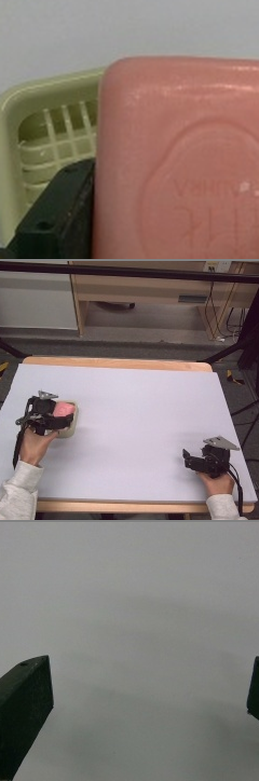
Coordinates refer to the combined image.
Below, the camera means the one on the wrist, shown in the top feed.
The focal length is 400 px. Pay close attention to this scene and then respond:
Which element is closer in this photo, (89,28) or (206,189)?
(206,189)

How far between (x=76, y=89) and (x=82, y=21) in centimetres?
7.6

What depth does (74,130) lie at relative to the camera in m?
0.197

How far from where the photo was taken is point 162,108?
0.082 metres

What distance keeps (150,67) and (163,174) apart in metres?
0.023

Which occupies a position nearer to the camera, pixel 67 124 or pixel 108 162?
pixel 108 162

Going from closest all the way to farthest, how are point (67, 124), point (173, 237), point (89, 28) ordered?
point (173, 237), point (67, 124), point (89, 28)

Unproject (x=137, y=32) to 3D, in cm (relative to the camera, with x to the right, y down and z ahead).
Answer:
(0.6, -5.8, 25.0)

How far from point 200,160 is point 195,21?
7.53 inches

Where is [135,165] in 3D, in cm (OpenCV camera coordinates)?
(0.1, 0.7, 8.0)

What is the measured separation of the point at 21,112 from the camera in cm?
19.2

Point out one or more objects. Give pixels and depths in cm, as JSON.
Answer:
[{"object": "pale cream soap dish", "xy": [41, 141], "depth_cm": 19.5}]

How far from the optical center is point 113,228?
0.079 meters

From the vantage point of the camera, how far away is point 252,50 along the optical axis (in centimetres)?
24.1

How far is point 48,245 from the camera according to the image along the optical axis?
6.7 cm

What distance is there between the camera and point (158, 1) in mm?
262

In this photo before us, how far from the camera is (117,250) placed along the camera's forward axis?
0.077 metres
